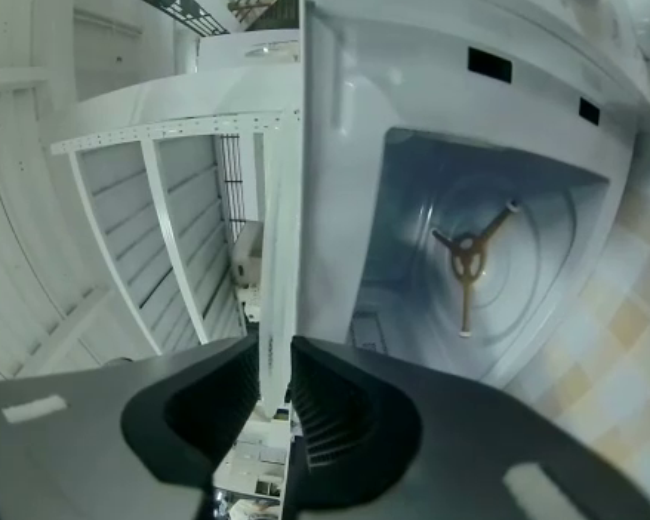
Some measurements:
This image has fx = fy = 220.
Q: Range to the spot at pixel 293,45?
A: About 79.5 inches.
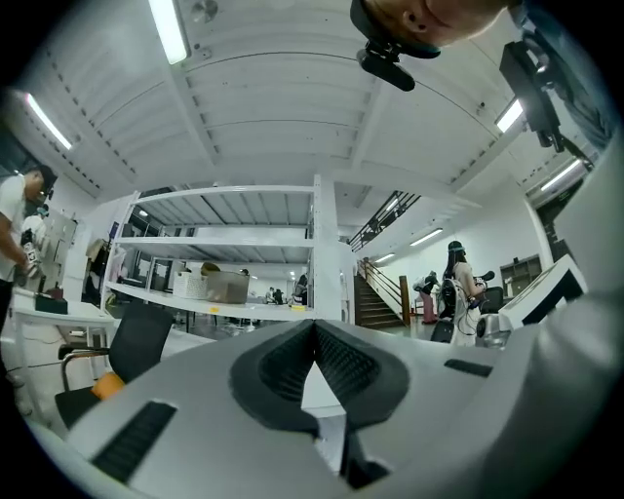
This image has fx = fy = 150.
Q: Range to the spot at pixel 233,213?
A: About 51.0 inches.
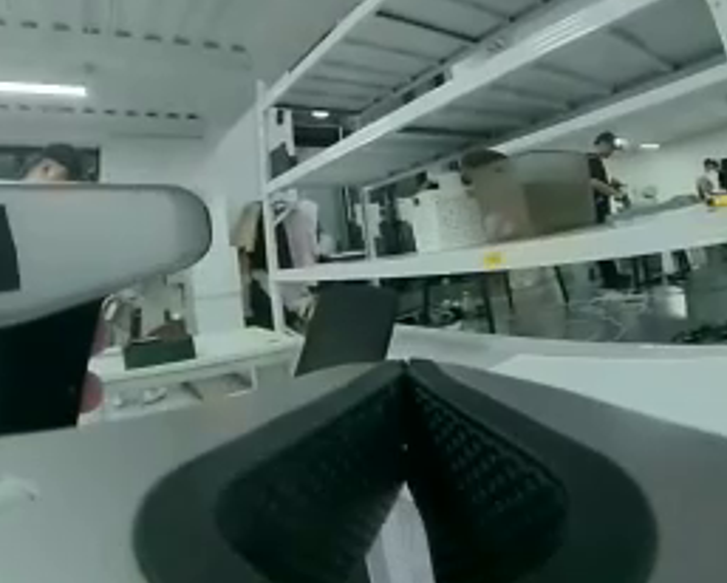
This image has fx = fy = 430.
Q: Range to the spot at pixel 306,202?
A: About 201.7 inches.
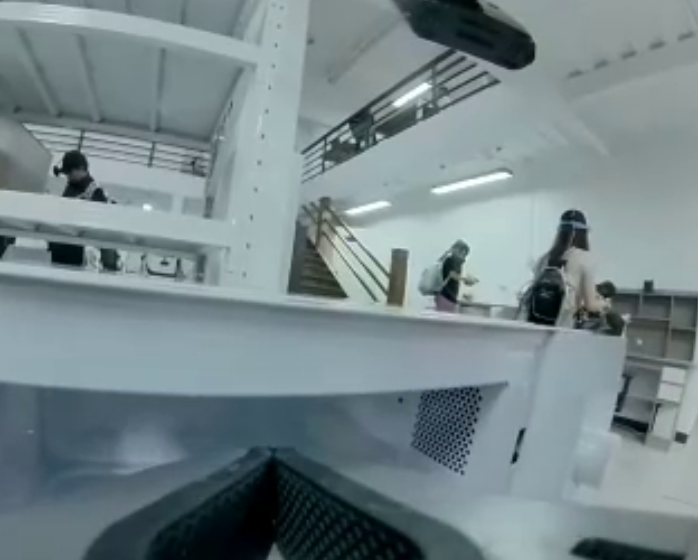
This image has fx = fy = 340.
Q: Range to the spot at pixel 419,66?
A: About 164.1 inches.
